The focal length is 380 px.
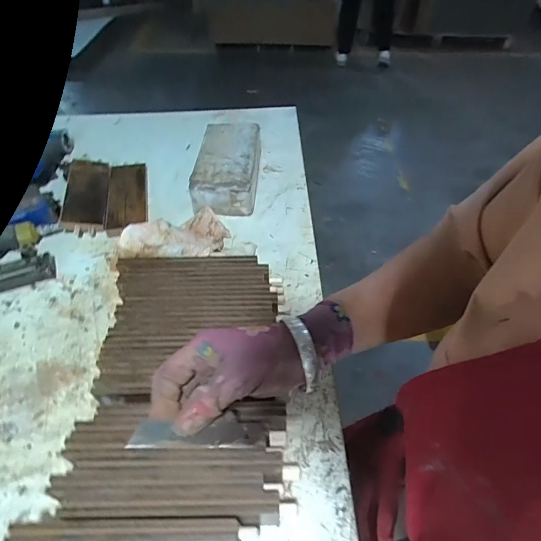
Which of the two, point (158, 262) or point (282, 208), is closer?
point (158, 262)

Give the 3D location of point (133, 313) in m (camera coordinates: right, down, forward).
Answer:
(-0.160, 0.050, 0.442)

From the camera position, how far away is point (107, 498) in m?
0.320

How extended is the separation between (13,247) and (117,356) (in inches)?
13.36

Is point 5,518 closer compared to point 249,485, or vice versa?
point 249,485

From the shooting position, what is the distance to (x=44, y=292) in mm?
556

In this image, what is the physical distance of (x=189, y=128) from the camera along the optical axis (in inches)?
31.66

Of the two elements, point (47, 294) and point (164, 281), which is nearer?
point (164, 281)

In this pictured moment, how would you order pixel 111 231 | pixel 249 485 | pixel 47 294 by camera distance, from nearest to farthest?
pixel 249 485 < pixel 47 294 < pixel 111 231

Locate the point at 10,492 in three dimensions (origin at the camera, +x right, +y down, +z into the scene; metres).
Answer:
(-0.261, 0.223, 0.379)

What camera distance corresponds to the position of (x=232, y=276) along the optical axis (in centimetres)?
47.6

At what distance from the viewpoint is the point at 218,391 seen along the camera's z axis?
0.264 metres

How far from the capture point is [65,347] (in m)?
0.489

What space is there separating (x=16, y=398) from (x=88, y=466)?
175 millimetres

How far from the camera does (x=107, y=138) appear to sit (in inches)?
34.60

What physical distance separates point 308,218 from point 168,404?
0.442 m

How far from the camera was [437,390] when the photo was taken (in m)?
0.219

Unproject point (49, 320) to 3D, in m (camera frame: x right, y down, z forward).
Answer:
(-0.302, 0.068, 0.518)

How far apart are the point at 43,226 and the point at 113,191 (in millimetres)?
133

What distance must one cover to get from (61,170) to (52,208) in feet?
0.525

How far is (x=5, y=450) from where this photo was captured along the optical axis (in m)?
0.407

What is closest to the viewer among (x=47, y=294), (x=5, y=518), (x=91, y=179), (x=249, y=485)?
(x=249, y=485)

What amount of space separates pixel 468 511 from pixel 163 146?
80.9cm
